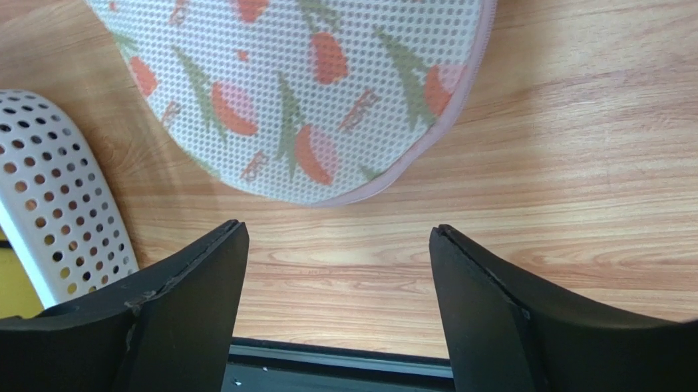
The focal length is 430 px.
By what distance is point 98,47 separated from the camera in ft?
0.86

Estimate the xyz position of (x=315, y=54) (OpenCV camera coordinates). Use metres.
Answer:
(-0.014, -0.059, 0.177)

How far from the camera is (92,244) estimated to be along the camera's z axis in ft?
0.89

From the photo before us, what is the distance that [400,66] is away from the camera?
0.541 ft

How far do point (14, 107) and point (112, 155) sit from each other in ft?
0.21

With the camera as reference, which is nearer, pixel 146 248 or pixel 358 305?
pixel 358 305

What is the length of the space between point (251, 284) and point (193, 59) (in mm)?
167

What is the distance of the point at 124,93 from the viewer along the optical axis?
0.27 meters

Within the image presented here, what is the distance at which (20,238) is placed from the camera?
0.22 m

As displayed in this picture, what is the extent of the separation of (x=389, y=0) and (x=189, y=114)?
11.5 centimetres

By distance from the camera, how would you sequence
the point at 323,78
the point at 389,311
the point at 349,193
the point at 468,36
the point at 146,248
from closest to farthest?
the point at 468,36, the point at 323,78, the point at 349,193, the point at 389,311, the point at 146,248

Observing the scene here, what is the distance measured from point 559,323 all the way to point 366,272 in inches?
8.18

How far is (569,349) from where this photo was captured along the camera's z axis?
0.193 feet

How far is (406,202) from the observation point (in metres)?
0.24

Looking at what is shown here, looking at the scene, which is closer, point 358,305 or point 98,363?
point 98,363

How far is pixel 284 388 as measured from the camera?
13.29 inches

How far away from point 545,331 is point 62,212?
0.28 metres

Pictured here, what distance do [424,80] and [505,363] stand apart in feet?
0.37

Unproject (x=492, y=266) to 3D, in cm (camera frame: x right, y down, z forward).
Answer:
(3.4, 1.7, 10.2)

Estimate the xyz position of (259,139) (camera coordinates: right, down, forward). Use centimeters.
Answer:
(-4.4, -2.7, 20.7)

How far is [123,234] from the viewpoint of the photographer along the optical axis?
303 mm

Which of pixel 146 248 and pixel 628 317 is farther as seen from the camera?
pixel 146 248

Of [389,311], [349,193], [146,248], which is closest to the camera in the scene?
[349,193]
